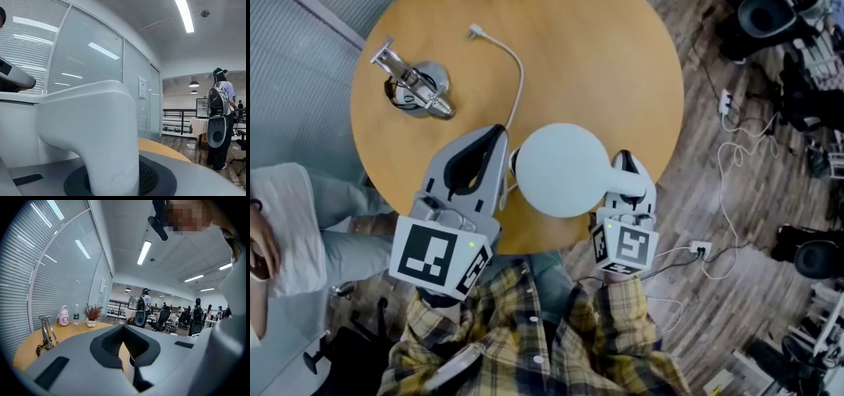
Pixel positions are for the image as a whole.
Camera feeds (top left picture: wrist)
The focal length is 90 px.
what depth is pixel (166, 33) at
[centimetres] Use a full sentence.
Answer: The camera is separated from pixel (166, 33) by 245.8 cm.
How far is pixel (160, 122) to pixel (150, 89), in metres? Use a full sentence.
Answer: distance from pixel (160, 122) to pixel (150, 89) is roughly 1.323 m
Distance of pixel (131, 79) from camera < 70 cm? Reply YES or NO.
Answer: NO.
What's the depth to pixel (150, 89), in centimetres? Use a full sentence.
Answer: Measured from the camera, pixel (150, 89) is 227.9 cm away.
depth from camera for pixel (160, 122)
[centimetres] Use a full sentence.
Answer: The estimated depth of pixel (160, 122) from the camera is 284.8 cm.
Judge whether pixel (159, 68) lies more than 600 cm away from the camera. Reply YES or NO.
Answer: NO.
